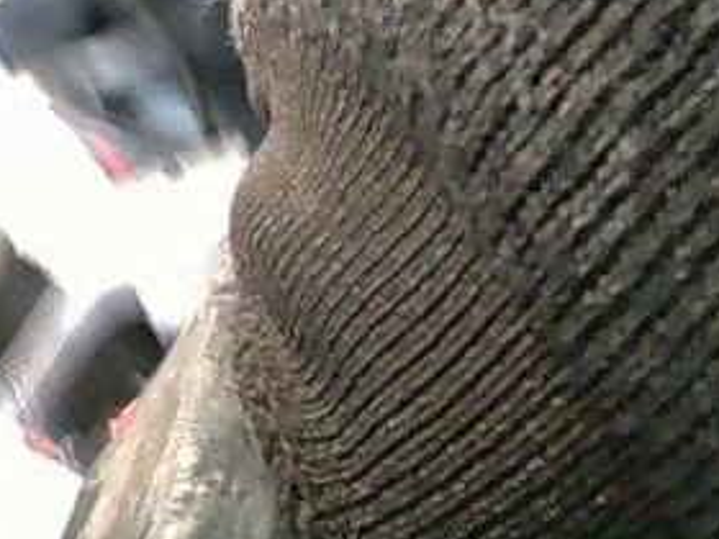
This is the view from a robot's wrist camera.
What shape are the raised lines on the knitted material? Long, narrow ridges, some curving
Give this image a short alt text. Close-up of dark ribbed knit fabric
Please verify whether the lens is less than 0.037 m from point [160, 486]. no
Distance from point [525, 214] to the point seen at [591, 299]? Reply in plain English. Roughly 0.006 m.
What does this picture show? A close-up of dark ribbed knit fabric fills the right side, with a paler piece of material at the lower left and blurry dark shapes against a bright background.
